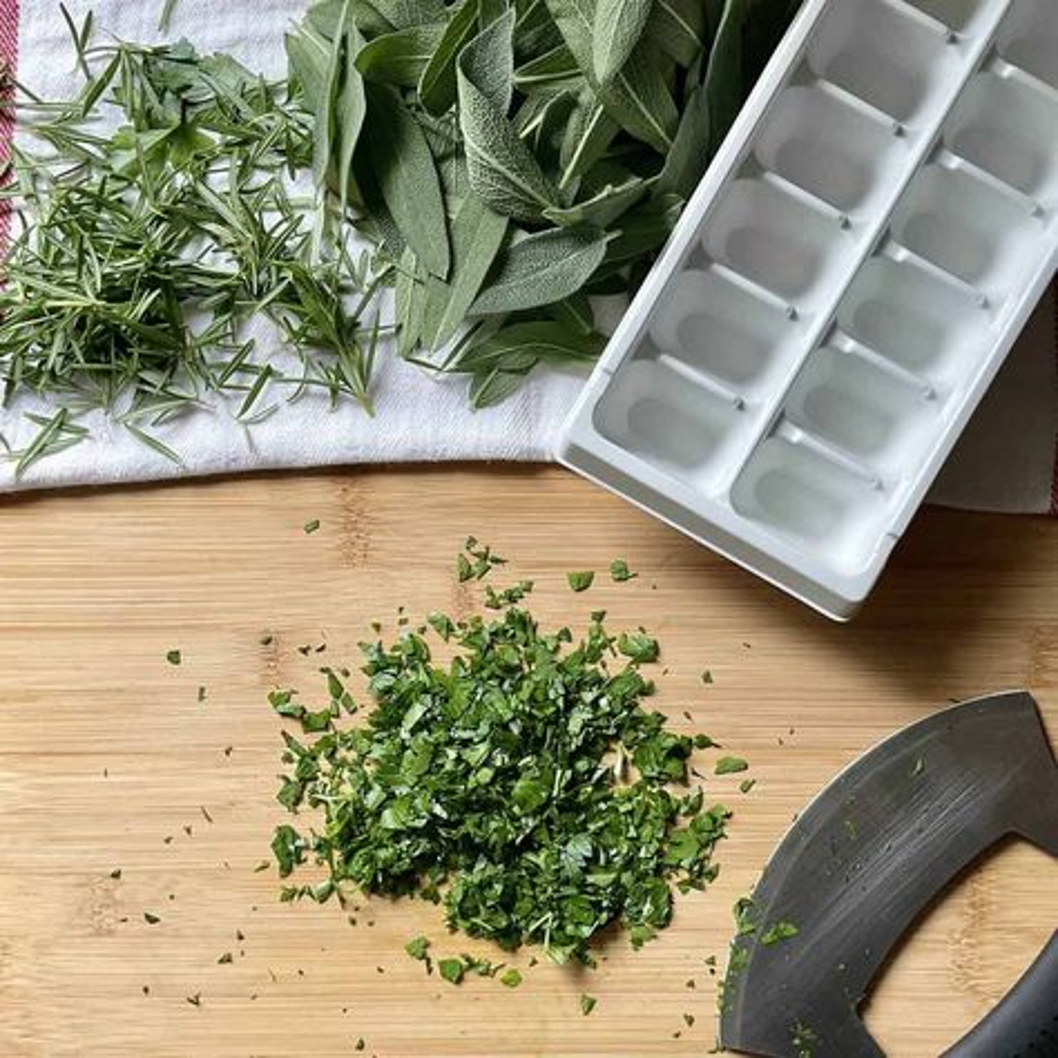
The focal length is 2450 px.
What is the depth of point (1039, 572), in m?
0.85
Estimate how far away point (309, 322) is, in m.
0.83
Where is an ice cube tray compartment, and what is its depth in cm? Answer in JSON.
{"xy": [726, 331], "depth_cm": 81.6}
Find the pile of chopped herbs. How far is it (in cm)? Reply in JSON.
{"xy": [498, 784], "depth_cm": 82.1}
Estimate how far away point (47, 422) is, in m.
0.84
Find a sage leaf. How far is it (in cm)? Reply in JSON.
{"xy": [498, 146], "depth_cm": 79.2}
